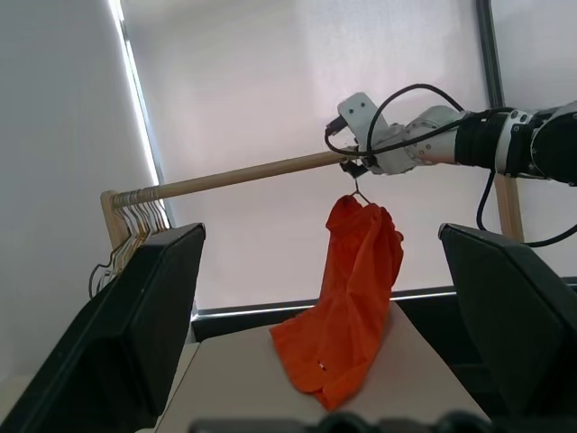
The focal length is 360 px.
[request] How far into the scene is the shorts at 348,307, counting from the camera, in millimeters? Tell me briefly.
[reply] About 534 mm from the camera.
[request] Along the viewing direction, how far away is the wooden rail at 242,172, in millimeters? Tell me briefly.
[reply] Close to 704 mm.
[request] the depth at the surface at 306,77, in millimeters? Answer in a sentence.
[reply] It's about 1227 mm away.
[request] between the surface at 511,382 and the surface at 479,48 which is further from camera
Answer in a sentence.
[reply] The surface at 479,48 is deeper.
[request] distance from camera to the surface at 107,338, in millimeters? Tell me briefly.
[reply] Depth: 60 mm.
